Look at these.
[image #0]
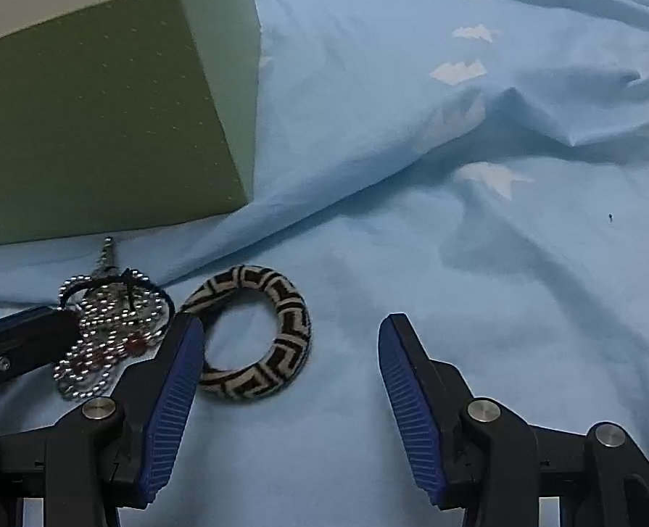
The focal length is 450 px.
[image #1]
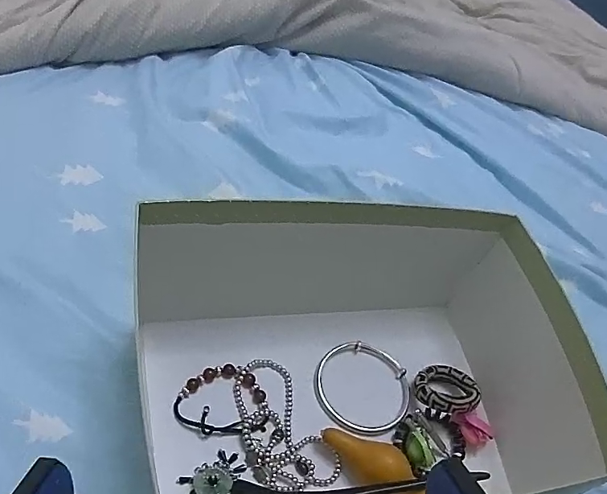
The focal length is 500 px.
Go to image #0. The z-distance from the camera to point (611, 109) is 18.9cm.
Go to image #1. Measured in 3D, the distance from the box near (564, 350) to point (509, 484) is 10.7cm.
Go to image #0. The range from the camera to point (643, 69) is 20.5cm.
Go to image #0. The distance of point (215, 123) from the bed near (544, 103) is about 14.5cm.
